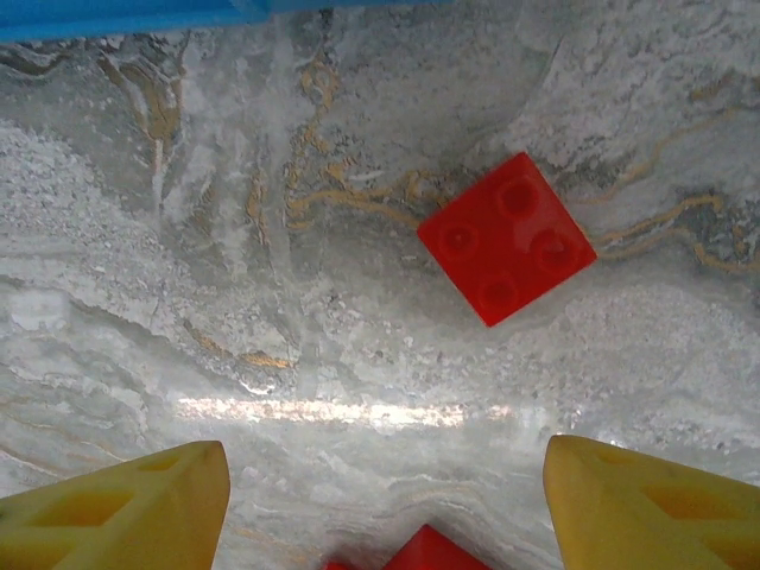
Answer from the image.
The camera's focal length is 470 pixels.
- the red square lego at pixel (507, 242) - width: 31 mm
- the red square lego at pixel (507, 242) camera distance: 110 mm
